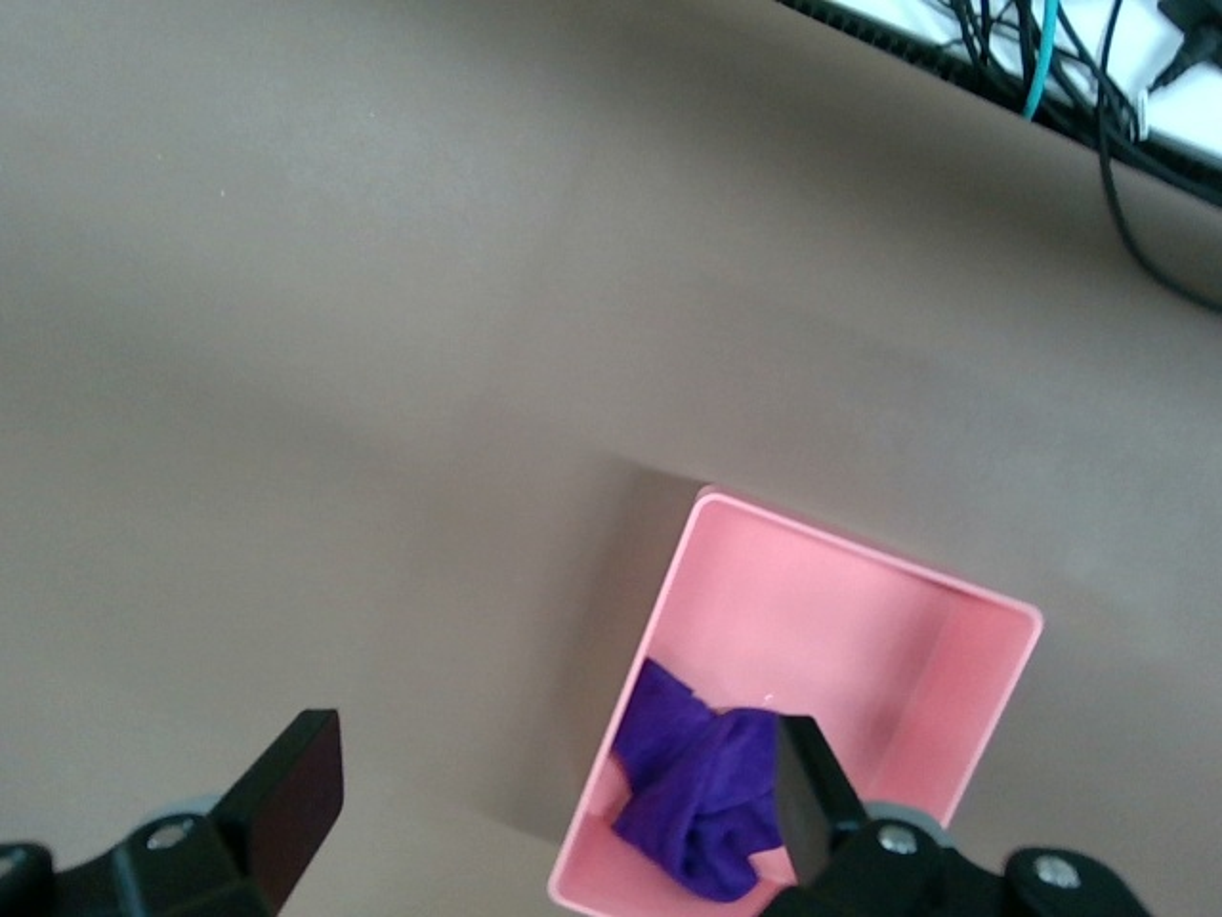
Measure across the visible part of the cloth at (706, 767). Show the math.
Real size ≈ 12.9 cm
Edges: (664, 868), (730, 711)
Size in pixels = √((730 − 664)² + (868 − 711)²) = 170 px
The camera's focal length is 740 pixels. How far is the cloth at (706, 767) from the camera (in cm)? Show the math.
Distance from the camera = focal length × real size / size in pixels = 740 × 12.9 / 170 = 56.2 cm
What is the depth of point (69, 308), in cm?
59.3
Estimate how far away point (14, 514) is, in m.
0.62
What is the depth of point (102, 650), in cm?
63.5
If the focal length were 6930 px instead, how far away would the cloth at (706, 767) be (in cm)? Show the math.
Distance from the camera = focal length × real size / size in pixels = 6930 × 12.9 / 170 = 525.9 cm
